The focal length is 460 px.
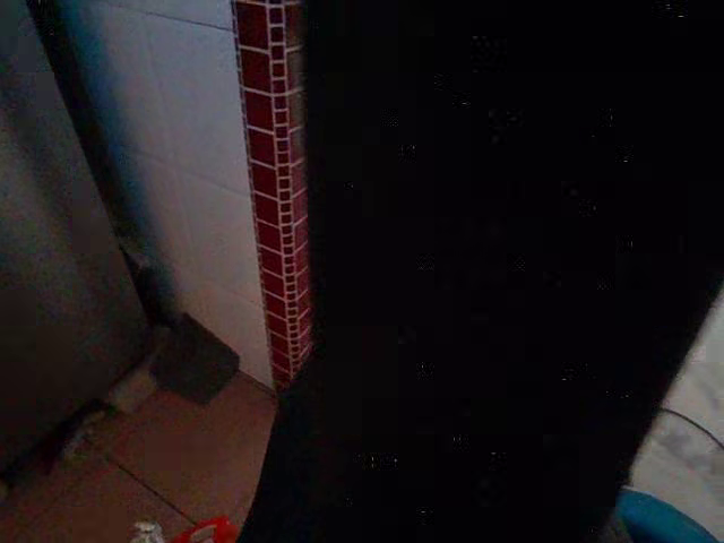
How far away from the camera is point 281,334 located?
836 mm

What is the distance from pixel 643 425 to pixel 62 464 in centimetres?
105.1

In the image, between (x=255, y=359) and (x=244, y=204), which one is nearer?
(x=244, y=204)

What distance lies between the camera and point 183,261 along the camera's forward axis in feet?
2.987

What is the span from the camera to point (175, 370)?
99.1cm

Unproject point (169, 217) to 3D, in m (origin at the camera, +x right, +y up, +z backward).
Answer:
(-0.360, 0.090, -0.852)

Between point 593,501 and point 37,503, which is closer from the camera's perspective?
point 593,501

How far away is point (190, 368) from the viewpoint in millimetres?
996

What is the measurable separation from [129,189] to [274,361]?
0.432m

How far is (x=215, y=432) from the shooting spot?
0.918 meters

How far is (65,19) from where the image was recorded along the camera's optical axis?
0.687 m

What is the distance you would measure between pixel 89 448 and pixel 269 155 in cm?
69.5

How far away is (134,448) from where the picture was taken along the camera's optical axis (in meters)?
0.885

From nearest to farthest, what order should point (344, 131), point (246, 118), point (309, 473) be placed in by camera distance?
point (344, 131), point (309, 473), point (246, 118)

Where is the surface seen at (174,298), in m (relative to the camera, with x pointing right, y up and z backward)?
(-0.420, -0.072, -1.024)

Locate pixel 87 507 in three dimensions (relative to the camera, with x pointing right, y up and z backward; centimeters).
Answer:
(-47.9, -42.2, -80.0)

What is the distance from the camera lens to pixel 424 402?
0.060 m

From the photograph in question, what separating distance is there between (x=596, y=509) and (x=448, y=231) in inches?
1.88

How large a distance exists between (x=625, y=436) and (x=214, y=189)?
0.732m

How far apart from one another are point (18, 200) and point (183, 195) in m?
0.228

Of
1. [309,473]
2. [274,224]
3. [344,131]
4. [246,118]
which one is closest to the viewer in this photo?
[344,131]

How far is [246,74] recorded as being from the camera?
0.557m

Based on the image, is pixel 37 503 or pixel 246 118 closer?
pixel 246 118
